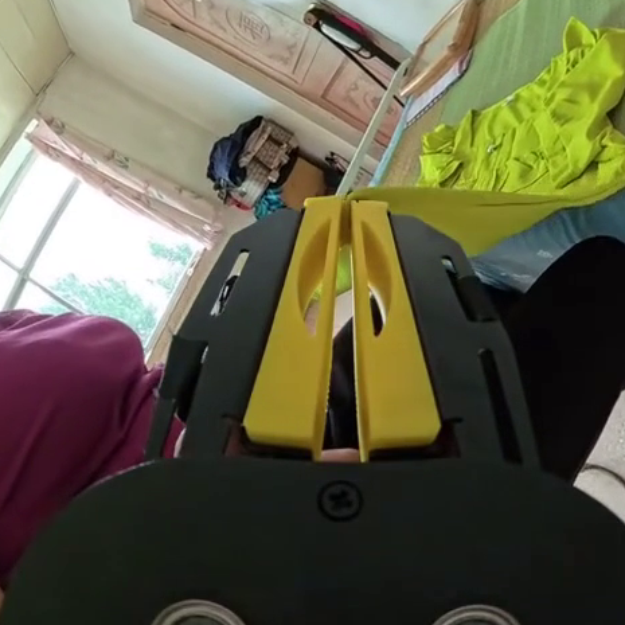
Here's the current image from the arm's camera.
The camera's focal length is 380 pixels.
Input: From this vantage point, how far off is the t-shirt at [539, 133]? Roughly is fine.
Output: 55 centimeters.
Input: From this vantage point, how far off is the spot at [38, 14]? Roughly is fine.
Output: 219 centimeters.
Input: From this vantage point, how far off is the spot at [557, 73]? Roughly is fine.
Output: 54 centimeters.
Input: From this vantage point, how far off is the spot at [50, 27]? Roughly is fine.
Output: 246 centimeters.
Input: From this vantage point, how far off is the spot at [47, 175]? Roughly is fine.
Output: 340 centimeters.
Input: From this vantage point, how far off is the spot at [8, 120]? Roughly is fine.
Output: 282 centimeters.
